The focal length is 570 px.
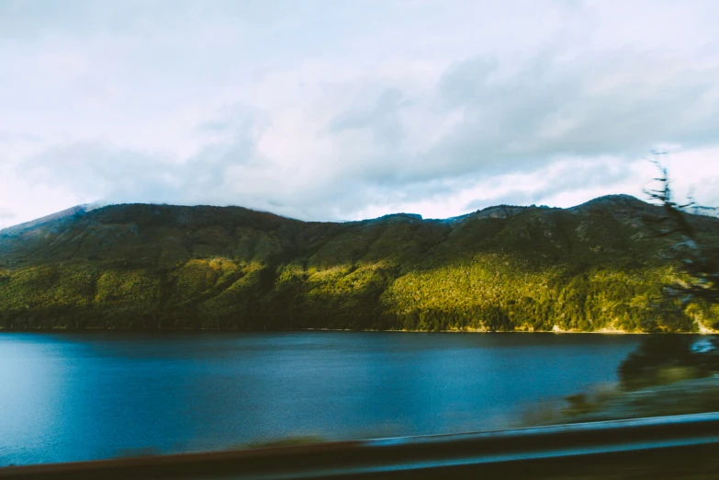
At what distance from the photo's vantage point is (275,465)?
274 cm

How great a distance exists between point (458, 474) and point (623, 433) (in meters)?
1.00

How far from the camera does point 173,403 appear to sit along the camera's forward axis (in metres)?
59.3

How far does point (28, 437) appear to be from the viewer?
1674 inches

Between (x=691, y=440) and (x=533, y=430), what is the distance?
3.02ft

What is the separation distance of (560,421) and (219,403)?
187ft

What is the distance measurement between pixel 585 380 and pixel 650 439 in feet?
218

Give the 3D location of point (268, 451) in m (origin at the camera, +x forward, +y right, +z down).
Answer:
(2.78, -0.44, 1.03)

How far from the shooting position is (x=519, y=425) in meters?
4.46

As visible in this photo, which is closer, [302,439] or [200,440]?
[302,439]

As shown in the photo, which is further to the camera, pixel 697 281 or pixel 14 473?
pixel 697 281

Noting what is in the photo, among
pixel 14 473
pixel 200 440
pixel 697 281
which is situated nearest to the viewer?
pixel 14 473

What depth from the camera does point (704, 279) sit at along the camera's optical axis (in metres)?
7.21

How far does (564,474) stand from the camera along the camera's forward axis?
288 centimetres

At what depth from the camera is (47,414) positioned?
5231 centimetres

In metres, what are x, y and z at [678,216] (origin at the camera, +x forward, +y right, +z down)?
(7.74, 4.33, -0.32)

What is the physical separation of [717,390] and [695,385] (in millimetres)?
292

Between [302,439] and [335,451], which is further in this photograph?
[302,439]

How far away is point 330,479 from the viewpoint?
2680 millimetres

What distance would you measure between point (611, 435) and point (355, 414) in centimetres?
4707

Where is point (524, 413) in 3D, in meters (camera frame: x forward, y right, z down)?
(4.95, 1.44, 1.50)

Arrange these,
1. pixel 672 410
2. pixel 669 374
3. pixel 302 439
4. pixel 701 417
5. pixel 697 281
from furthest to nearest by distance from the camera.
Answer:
pixel 697 281, pixel 669 374, pixel 672 410, pixel 302 439, pixel 701 417

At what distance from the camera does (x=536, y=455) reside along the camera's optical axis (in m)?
2.89
